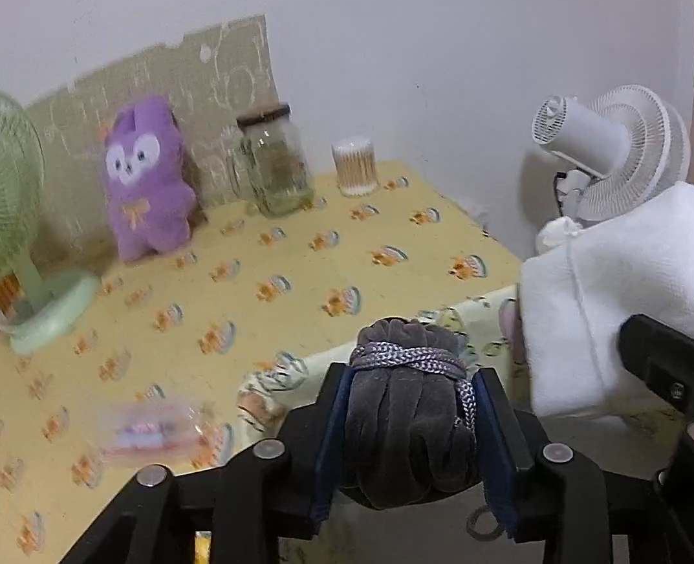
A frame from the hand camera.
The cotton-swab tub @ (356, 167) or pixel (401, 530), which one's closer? pixel (401, 530)
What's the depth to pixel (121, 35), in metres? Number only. 0.445
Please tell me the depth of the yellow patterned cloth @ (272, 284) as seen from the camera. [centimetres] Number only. 39.9
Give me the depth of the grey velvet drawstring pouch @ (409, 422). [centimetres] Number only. 9.9
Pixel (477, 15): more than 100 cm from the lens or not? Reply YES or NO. NO
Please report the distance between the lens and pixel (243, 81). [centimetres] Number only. 53.9
